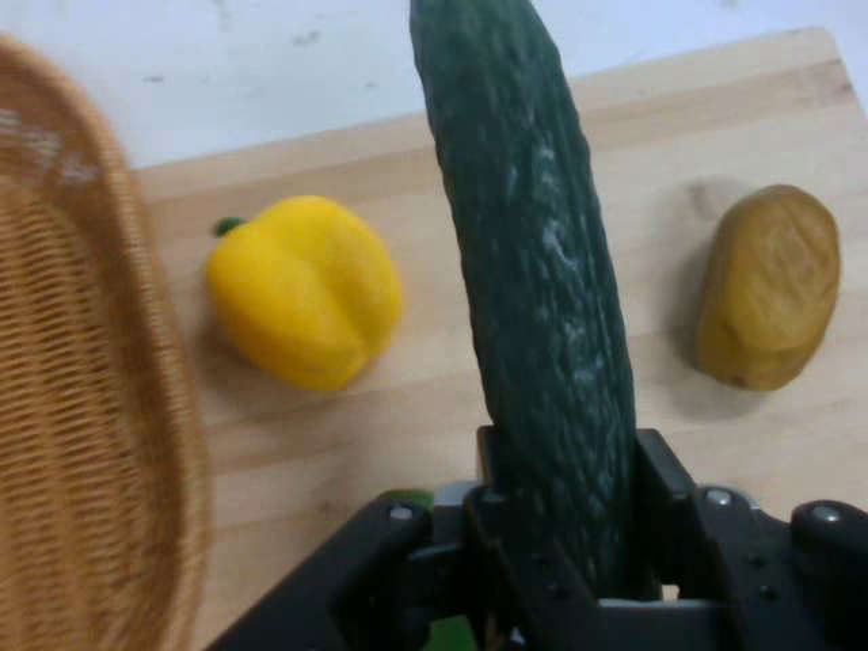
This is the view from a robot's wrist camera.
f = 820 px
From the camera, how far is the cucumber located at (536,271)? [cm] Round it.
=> Roughly 15 cm from the viewpoint.
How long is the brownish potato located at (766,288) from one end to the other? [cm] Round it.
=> My estimate is 9 cm.
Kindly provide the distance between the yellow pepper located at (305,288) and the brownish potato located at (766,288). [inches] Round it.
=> Just about 7 in.
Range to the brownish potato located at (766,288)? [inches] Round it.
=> About 13 in.
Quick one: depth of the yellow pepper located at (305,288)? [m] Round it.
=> 0.33 m.
